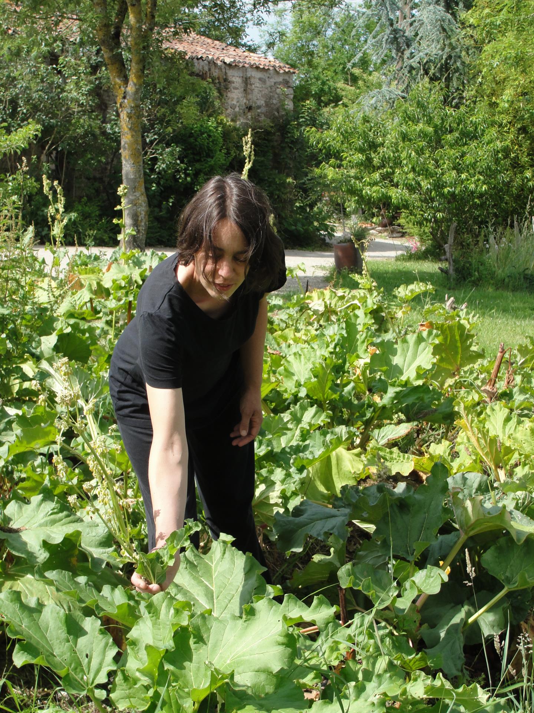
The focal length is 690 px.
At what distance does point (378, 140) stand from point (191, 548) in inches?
455

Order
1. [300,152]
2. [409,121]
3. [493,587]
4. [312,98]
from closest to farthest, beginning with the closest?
1. [493,587]
2. [409,121]
3. [300,152]
4. [312,98]

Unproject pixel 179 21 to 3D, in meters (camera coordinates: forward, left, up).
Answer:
(12.39, 1.58, 6.04)

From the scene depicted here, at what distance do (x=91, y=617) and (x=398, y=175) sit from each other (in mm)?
10860

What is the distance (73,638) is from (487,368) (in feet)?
9.58

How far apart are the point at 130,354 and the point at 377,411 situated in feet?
5.06

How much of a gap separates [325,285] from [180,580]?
9.99 metres

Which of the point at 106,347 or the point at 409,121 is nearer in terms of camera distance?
the point at 106,347

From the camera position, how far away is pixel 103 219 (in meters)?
15.7

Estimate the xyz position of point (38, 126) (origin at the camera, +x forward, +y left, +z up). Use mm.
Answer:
(5988, 1997, 2000)

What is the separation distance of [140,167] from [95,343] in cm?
725

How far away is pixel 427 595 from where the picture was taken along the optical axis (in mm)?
2047

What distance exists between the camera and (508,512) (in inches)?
76.9

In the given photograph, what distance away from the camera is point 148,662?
1.44 meters

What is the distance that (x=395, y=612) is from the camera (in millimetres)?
1888

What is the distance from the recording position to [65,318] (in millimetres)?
3500

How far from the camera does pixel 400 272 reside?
13297 mm

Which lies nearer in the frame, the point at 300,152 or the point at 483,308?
the point at 483,308

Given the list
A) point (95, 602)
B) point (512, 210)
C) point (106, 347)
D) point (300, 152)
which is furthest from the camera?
point (300, 152)

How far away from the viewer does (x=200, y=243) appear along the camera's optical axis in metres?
1.82

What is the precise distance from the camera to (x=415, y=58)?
67.4 ft

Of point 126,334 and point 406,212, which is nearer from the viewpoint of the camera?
point 126,334

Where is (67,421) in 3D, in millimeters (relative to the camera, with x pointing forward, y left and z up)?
(1858, 539, -175)
